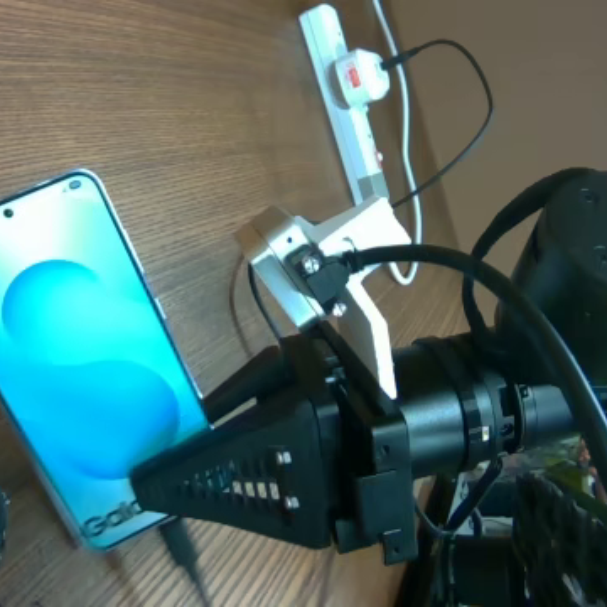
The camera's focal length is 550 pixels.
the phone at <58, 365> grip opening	63 millimeters
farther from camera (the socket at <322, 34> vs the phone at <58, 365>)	the socket
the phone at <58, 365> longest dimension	140 millimeters
